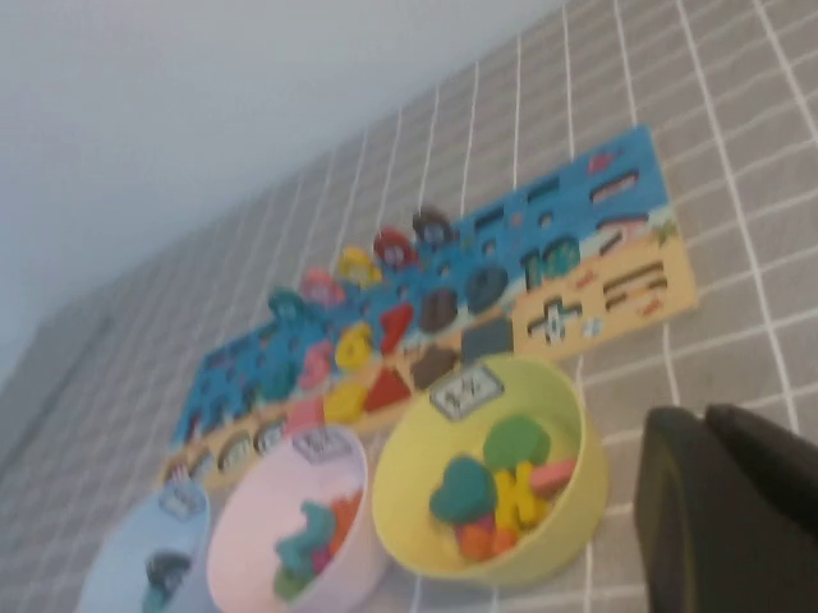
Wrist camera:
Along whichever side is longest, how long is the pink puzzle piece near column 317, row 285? 3.7 cm
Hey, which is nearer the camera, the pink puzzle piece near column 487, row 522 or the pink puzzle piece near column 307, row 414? The pink puzzle piece near column 487, row 522
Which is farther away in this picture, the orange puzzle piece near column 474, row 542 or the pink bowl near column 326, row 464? The pink bowl
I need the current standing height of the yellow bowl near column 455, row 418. 4.4 cm
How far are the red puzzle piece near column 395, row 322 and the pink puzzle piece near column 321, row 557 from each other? 17.8 cm
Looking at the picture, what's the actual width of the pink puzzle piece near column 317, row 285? 2.6 cm
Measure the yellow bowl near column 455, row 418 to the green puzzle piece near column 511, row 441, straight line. 3.6 cm
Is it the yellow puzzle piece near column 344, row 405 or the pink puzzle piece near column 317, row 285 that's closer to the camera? The yellow puzzle piece
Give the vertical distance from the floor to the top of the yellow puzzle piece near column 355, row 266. 3.1 cm
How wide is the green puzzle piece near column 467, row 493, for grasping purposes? 2.8 cm
